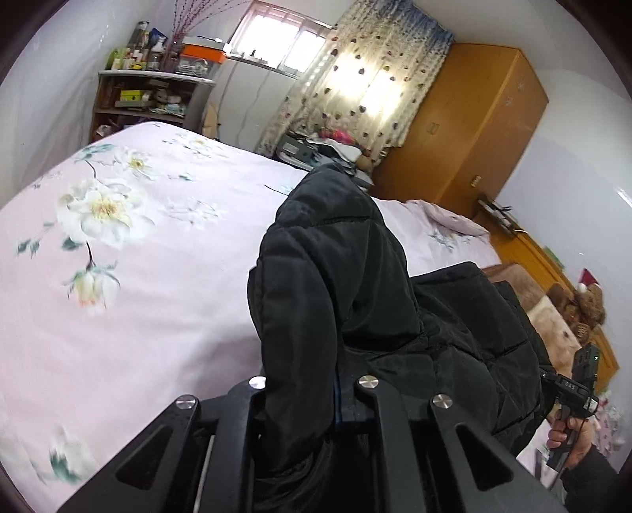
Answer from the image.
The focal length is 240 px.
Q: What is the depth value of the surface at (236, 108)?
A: Estimated at 137 centimeters.
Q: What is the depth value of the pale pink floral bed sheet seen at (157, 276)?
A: Estimated at 28 centimeters.
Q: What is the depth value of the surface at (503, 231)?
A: Estimated at 115 centimeters.
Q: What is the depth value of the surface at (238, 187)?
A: Estimated at 59 centimeters.
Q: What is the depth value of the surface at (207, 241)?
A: Estimated at 38 centimeters.
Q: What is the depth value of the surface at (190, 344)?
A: Estimated at 25 centimeters.
